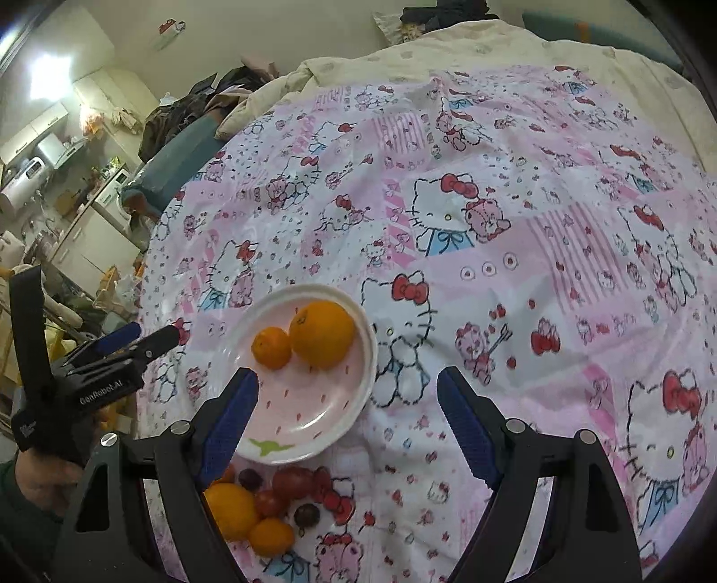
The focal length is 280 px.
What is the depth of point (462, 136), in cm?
32.5
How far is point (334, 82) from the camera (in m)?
0.626
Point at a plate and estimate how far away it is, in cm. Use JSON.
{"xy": [307, 407], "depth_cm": 25.4}
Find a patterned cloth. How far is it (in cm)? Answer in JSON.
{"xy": [566, 292], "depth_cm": 18.9}
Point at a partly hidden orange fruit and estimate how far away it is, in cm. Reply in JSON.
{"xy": [322, 331], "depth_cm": 24.2}
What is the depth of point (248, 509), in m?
0.187
